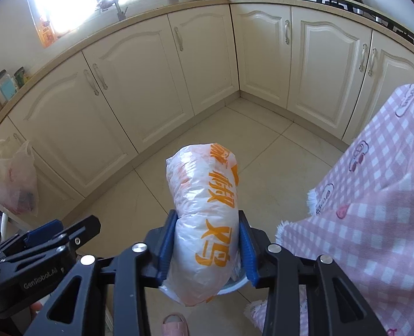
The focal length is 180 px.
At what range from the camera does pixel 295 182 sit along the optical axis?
2.682 ft

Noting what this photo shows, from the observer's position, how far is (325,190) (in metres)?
0.33

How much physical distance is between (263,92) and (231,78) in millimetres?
248

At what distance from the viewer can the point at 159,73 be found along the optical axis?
2.619ft

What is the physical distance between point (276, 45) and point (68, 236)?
1.11m

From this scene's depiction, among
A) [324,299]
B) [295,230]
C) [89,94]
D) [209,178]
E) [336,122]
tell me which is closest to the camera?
[324,299]

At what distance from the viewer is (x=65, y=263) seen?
67mm

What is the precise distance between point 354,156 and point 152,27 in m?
0.90

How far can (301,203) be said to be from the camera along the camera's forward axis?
747 mm

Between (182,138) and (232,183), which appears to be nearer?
(232,183)

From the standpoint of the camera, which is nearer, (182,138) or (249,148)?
(249,148)

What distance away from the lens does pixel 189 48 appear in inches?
31.64

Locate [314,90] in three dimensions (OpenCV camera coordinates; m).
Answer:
(0.594, -0.426, 0.780)

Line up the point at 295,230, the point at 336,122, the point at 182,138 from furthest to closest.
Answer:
the point at 182,138, the point at 336,122, the point at 295,230

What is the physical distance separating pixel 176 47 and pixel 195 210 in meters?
0.94

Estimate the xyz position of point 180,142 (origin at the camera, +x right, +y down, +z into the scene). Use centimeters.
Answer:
(-16.9, -16.6, 112.5)

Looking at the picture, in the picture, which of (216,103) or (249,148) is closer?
(249,148)

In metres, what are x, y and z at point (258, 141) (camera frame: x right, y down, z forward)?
(0.304, -0.162, 1.026)

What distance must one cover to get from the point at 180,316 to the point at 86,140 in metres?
0.91

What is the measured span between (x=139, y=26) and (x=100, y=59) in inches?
9.02

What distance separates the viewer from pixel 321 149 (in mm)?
900

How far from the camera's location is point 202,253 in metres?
0.08

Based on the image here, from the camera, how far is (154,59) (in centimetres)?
72.8
